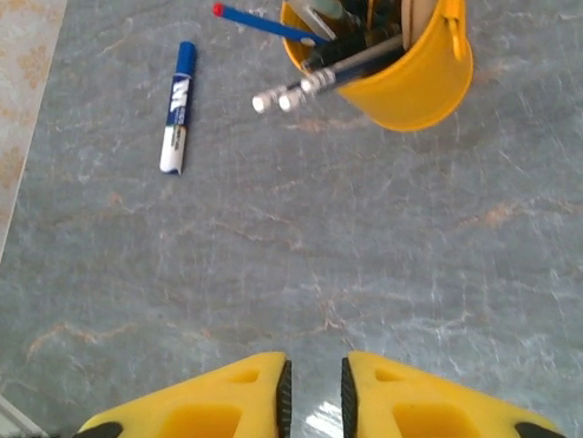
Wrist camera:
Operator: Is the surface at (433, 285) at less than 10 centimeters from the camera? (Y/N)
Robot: N
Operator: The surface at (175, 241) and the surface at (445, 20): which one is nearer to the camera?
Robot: The surface at (445, 20)
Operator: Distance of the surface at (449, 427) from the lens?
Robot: 7.1 centimeters
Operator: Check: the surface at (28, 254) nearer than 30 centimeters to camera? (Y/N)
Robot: N
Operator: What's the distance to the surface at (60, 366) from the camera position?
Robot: 52.4 centimeters
